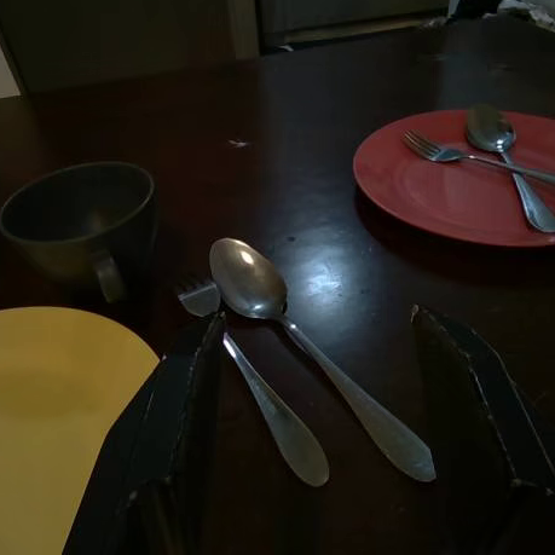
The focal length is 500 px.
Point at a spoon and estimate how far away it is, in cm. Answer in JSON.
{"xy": [252, 285], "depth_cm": 30.3}
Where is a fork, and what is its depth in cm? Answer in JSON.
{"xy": [296, 443], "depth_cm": 23.3}
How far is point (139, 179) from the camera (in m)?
0.33
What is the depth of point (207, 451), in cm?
8.4
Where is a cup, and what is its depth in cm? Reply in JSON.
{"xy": [82, 221], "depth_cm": 34.1}
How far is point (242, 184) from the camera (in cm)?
42.4
